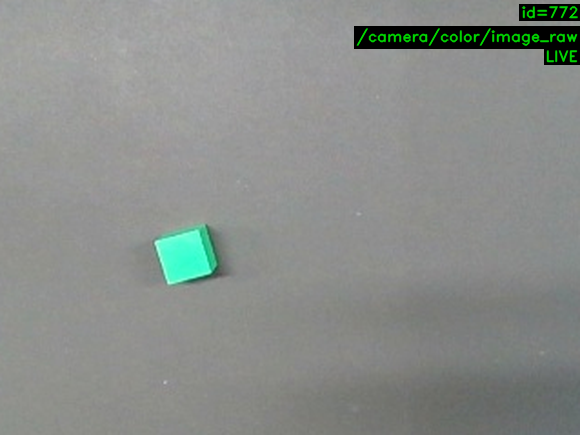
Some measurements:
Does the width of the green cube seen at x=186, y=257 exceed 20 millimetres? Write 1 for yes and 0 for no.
1
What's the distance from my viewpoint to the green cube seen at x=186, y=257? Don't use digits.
five hundred thirty-three millimetres
